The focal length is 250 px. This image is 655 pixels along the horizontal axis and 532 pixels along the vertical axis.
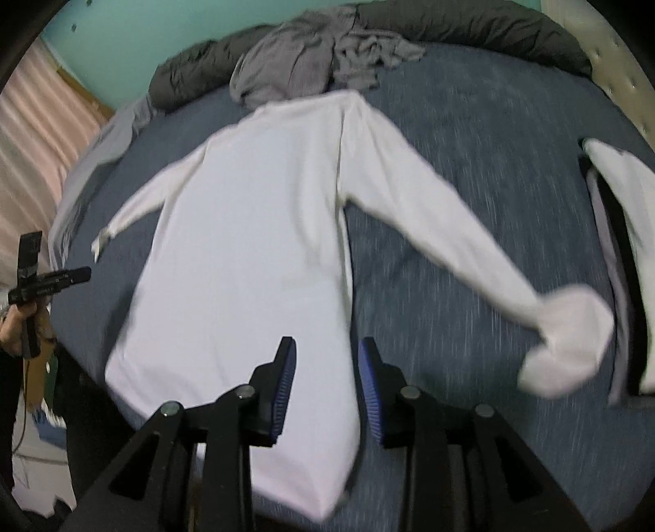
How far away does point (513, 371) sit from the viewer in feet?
0.59

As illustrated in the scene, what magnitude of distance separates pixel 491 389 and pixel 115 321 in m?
0.62

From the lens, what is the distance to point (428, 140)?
32.1 centimetres

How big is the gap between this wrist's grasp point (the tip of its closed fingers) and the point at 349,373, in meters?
0.10

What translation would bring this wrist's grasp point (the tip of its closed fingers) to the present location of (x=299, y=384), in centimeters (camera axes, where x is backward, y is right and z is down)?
(-9.9, -2.9, 6.4)

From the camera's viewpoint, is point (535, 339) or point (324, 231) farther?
point (324, 231)

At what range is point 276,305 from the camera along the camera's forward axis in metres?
0.27

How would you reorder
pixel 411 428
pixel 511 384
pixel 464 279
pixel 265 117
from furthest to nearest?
pixel 265 117 → pixel 464 279 → pixel 511 384 → pixel 411 428

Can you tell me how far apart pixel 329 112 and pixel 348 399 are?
1.538 feet

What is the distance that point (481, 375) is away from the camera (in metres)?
0.19

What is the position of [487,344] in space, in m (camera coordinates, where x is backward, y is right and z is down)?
(-0.202, 0.154, 0.061)

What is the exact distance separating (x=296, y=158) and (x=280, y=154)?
41mm

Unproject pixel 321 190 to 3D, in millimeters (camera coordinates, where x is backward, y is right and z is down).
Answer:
(-328, -8, -124)

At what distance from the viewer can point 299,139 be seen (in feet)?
1.29

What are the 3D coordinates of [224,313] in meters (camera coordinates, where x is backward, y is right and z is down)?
(-0.288, -0.127, 0.040)

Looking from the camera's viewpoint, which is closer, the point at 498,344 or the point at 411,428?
the point at 411,428

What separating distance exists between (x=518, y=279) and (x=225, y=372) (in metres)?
0.34

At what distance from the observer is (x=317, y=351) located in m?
0.23

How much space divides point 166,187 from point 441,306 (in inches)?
23.72

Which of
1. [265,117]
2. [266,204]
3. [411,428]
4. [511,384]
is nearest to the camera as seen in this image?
[411,428]

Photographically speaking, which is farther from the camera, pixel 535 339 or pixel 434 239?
pixel 434 239

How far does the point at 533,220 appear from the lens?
22.6 centimetres

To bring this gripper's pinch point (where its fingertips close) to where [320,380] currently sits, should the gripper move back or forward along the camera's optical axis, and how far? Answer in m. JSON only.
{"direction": "forward", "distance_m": 0.093}

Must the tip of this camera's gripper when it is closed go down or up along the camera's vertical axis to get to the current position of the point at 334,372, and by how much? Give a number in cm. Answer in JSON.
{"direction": "down", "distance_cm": 4.7}

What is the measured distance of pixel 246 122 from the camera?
0.47 metres

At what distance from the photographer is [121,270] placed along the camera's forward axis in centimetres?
43.2

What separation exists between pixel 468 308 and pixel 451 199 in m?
0.14
